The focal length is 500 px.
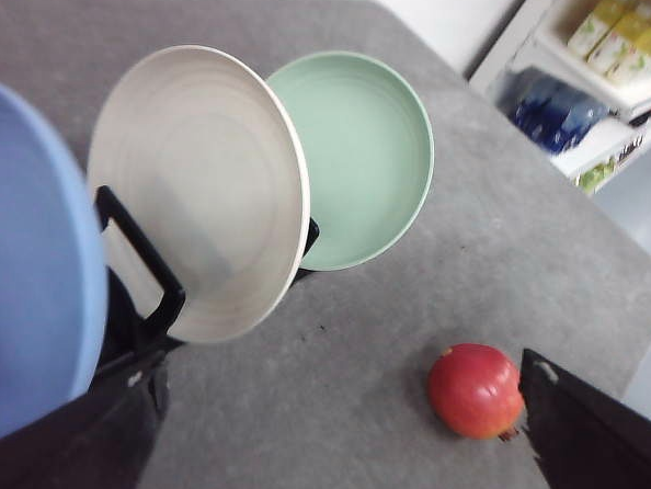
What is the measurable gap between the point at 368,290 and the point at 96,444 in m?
0.513

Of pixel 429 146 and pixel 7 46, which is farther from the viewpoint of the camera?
pixel 7 46

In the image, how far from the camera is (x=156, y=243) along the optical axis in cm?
42.3

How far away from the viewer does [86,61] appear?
0.603m

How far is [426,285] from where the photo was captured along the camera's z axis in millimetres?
640

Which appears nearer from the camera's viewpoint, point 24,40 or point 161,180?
point 161,180

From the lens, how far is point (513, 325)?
0.636 metres

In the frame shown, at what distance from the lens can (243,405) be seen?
0.426 metres

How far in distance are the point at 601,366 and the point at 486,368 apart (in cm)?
27.7

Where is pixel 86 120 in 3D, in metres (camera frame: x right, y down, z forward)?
(-0.260, -0.136, 0.557)

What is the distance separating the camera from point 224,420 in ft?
1.349

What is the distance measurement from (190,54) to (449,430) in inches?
16.00

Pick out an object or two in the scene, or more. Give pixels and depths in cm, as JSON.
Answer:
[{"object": "pomegranate", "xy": [476, 388], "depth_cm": 44.2}, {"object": "white plate", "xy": [200, 191], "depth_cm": 40.1}]

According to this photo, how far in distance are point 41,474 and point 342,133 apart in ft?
1.425

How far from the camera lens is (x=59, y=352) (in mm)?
281

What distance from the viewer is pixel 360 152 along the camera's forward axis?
0.486 metres

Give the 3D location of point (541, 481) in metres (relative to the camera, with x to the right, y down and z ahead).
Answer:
(0.213, 0.233, 0.483)

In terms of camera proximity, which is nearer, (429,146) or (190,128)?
(190,128)
